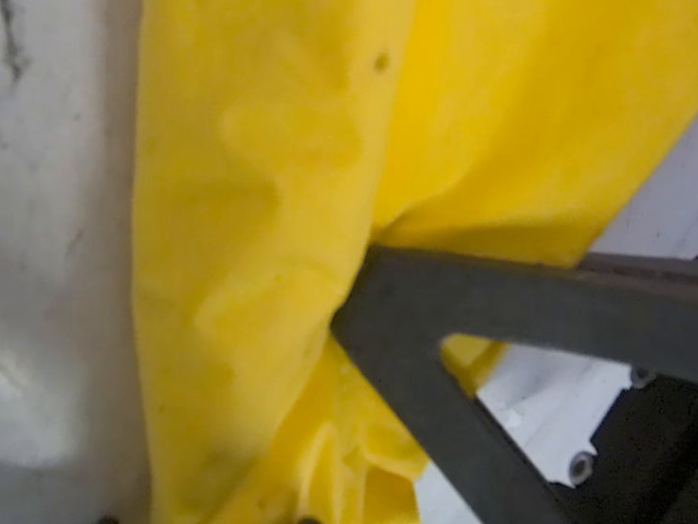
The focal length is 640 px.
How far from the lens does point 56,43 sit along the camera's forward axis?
0.211 feet

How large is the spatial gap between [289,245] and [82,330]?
3.1 centimetres

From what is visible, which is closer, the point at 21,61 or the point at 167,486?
the point at 21,61

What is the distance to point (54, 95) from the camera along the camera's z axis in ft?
0.22

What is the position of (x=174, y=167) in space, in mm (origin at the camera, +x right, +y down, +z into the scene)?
(-20, -10, 68)

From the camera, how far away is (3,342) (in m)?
0.07

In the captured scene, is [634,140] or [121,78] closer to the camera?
[121,78]

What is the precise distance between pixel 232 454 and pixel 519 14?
6.9cm

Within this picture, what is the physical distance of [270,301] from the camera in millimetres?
75

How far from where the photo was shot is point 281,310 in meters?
0.08

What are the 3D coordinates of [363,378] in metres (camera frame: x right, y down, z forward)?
(0.001, 0.017, 0.108)

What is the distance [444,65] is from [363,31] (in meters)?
0.03

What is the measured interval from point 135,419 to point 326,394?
0.03 metres

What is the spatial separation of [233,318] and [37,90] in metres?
0.03

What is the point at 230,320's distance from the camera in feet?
0.24

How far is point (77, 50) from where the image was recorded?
0.218 ft

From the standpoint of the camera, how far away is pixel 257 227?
0.229 feet

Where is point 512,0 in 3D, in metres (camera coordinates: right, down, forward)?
(0.022, -0.035, 0.094)

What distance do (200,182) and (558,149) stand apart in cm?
5.7

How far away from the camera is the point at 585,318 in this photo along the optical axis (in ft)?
0.32

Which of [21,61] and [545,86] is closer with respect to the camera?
[21,61]
